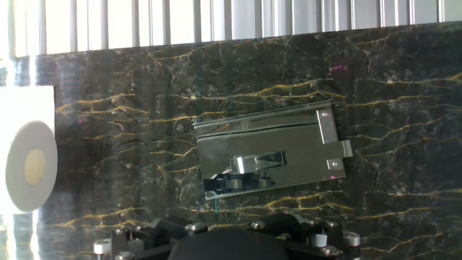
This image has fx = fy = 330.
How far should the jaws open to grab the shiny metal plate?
9.6 cm.

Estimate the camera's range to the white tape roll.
34.7 cm.

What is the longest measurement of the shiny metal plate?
17.3 cm.

